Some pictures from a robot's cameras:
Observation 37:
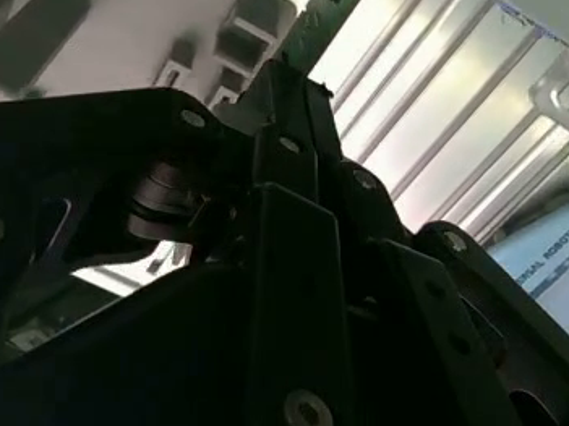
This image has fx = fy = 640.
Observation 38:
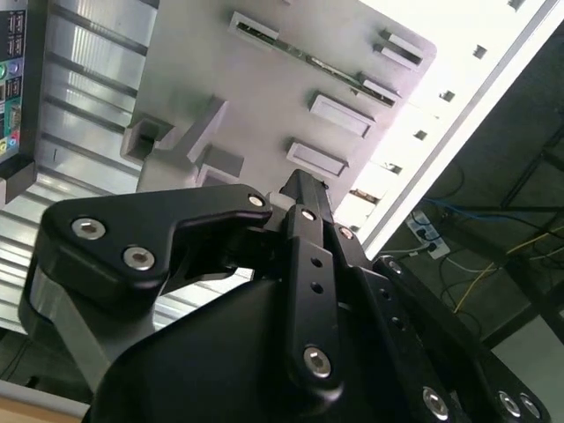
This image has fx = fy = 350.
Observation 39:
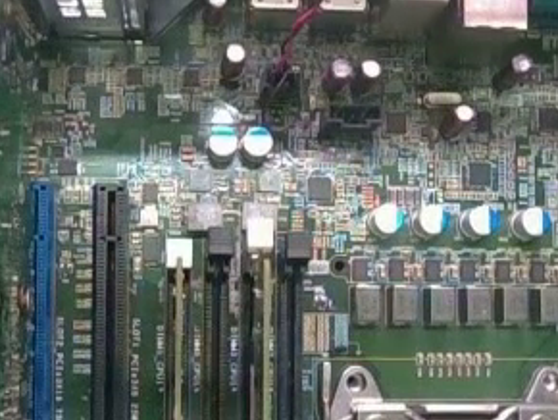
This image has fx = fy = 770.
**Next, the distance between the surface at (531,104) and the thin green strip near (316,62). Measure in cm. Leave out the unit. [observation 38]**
112

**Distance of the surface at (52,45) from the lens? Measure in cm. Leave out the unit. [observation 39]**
21

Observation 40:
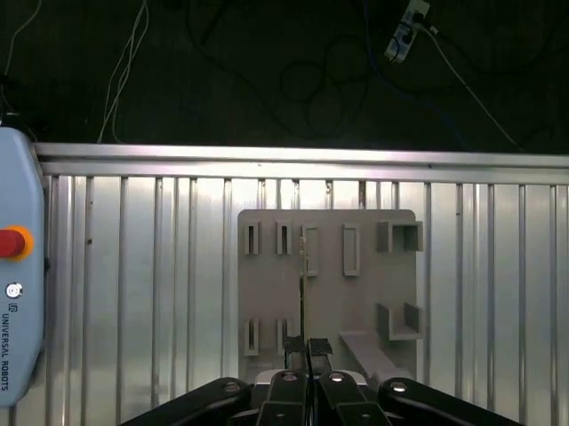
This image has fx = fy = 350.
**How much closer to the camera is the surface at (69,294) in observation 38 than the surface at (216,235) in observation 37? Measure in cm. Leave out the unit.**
5

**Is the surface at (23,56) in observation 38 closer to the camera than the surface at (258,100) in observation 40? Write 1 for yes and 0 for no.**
1

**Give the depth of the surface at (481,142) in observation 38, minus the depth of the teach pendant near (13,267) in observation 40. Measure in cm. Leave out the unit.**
79

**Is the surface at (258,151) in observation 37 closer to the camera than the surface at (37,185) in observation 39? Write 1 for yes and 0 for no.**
1

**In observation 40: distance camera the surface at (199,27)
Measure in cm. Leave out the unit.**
125

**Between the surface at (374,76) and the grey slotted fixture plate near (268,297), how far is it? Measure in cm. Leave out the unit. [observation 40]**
111

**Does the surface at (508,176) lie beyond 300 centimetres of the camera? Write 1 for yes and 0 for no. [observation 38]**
0

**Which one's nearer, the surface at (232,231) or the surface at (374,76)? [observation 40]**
surface at (232,231)

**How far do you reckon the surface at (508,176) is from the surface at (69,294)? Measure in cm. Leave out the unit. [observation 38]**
143

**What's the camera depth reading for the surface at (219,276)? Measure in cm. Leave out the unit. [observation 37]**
9

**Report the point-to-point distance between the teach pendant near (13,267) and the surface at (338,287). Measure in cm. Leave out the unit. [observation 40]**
35

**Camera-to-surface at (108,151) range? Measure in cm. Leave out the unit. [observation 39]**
21

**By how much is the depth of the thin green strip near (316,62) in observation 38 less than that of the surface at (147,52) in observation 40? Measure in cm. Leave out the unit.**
95

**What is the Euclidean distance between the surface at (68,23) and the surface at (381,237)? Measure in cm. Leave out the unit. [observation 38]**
36

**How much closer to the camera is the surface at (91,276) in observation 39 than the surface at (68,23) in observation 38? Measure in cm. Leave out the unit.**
8

